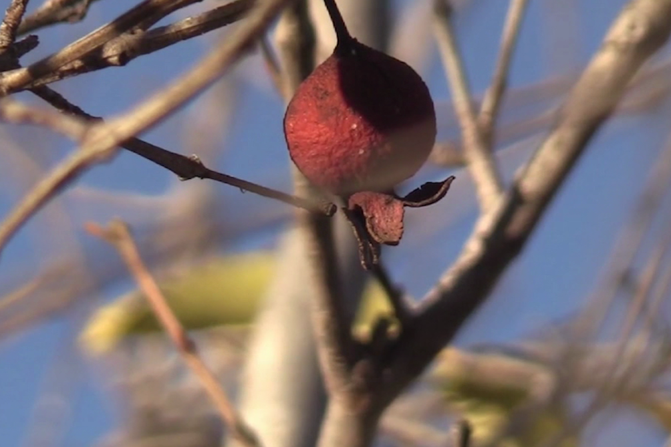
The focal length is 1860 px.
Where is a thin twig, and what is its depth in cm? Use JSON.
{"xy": [79, 166], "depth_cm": 42.3}
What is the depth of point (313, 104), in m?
0.484
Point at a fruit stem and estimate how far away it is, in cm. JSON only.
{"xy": [337, 21], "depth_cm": 49.1}
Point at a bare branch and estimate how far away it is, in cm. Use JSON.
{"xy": [156, 155], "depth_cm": 48.4}
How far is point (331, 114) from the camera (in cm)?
48.1
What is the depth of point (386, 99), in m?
0.477
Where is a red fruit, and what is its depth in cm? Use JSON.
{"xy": [365, 134], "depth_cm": 47.8}
